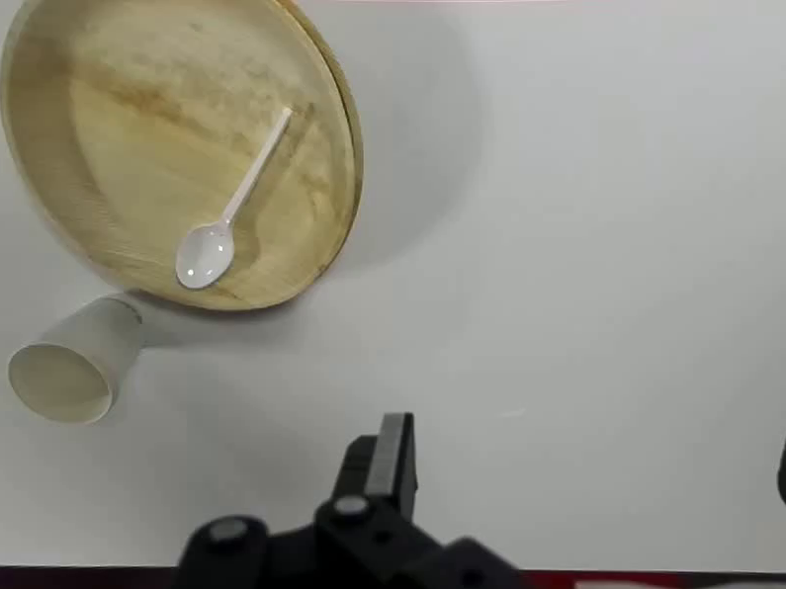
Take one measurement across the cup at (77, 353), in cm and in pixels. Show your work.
Physical size ≈ 7.7 cm
Edge pixels: (57, 324), (111, 404)
Size in the image = √((111 − 57)² + (404 − 324)²) = 97 px
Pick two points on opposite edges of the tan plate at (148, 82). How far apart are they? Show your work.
Physical size ≈ 25.0 cm
Edge pixels: (13, 155), (360, 155)
Size in the image = 360 − 13 = 347 px
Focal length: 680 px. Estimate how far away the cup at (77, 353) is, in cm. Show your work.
Distance = focal length × physical size ÷ size in the image = 680 × 7.7 ÷ 97 = 54.0 cm
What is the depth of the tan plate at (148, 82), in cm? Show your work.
Distance = focal length × physical size ÷ size in the image = 680 × 25.0 ÷ 347 = 49.0 cm
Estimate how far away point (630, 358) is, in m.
0.612
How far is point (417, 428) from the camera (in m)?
0.660
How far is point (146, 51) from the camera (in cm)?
46.4
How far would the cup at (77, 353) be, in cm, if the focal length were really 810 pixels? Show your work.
Distance = focal length × physical size ÷ size in the image = 810 × 7.7 ÷ 97 = 64.3 cm
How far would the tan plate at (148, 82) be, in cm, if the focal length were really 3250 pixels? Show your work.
Distance = focal length × physical size ÷ size in the image = 3250 × 25.0 ÷ 347 = 234.1 cm
